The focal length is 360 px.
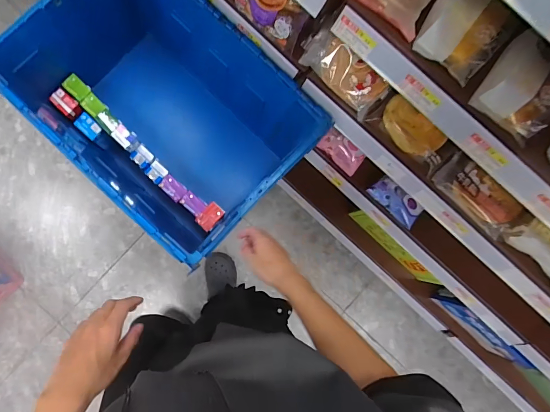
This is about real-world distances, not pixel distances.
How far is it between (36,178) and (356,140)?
50.18 inches

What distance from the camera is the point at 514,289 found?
79.8 centimetres

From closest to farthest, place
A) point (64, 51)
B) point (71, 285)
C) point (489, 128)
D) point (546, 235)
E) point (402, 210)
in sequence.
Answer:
point (489, 128)
point (546, 235)
point (64, 51)
point (402, 210)
point (71, 285)

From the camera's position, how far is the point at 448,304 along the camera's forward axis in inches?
51.66

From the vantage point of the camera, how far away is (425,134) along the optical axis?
714mm

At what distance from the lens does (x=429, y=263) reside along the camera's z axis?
1.05 m

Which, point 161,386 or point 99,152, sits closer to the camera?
point 161,386

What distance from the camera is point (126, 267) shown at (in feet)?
4.54

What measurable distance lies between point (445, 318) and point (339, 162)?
0.78 meters

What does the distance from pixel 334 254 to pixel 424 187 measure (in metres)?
0.73

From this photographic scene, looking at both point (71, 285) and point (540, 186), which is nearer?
point (540, 186)

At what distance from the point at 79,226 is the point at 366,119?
117.9cm

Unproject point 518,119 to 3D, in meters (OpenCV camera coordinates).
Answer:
(0.304, -0.108, 0.499)

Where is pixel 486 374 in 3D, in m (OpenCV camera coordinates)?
(0.763, 0.619, 1.365)

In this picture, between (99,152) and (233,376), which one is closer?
(233,376)

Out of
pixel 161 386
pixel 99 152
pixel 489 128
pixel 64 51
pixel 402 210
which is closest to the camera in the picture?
pixel 161 386

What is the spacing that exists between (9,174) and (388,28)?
1.50 m

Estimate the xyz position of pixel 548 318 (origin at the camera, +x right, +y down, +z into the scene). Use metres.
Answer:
(0.563, 0.237, 0.801)

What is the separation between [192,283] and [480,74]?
1166 mm

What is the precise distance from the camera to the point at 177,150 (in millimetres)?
1003

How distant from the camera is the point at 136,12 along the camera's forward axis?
87.2 cm

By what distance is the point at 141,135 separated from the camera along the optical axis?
38.28 inches

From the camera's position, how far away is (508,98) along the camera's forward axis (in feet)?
1.60
